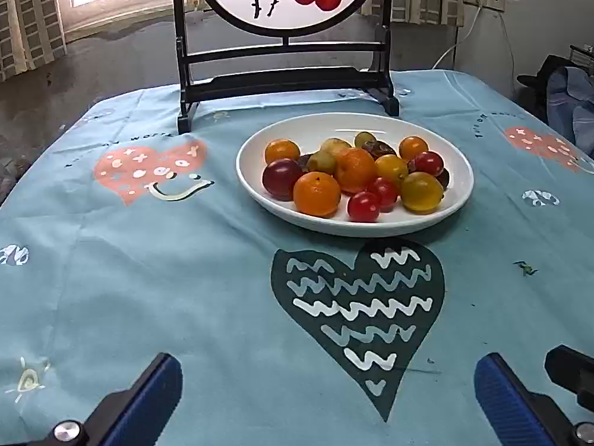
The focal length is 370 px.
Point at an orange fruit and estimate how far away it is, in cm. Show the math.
Location: (315, 191)
Edge pixels: (293, 189), (339, 198)
Size in the image = sqrt((339 - 293)**2 + (198 - 189)**2) = 47 px
Real size ~ 4.3 cm
Depth = focal length * real size / size in the image = 370 * 4.3 / 47 = 33.9 cm
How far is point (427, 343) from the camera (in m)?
0.250
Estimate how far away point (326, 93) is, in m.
0.646
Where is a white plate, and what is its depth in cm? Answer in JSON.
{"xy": [308, 130], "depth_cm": 46.3}
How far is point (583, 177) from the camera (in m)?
0.433
